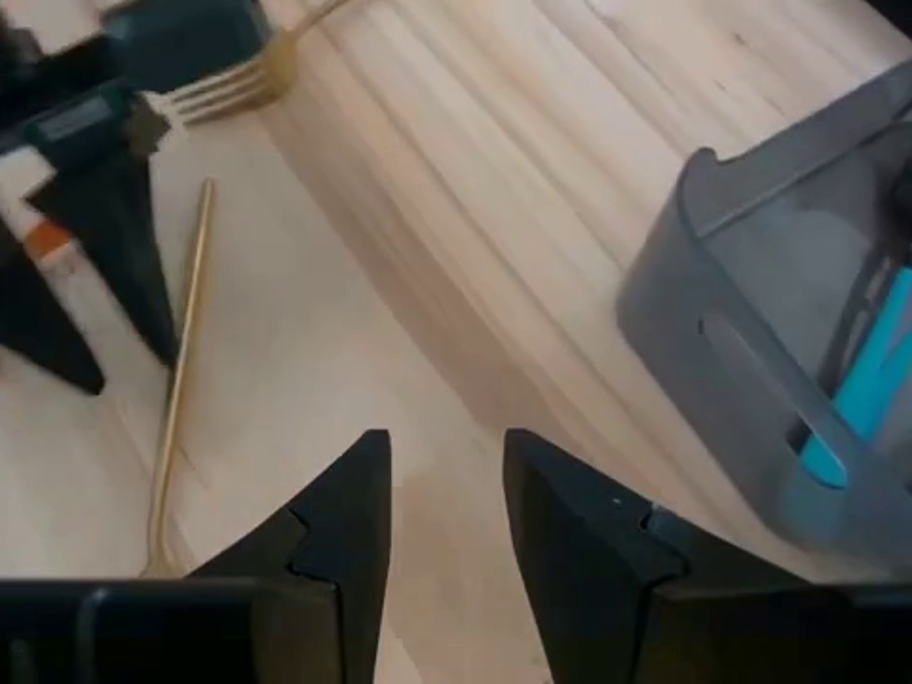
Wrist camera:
Operator: What depth does the camera see the blue-handled fork located at [878, 361] at? (Unit: millimetres)
Robot: 221 millimeters
Operator: What lateral correction lines the TCP up with the blue-handled fork located at [878, 361]? (Unit: millimetres)
Robot: right 163 millimeters
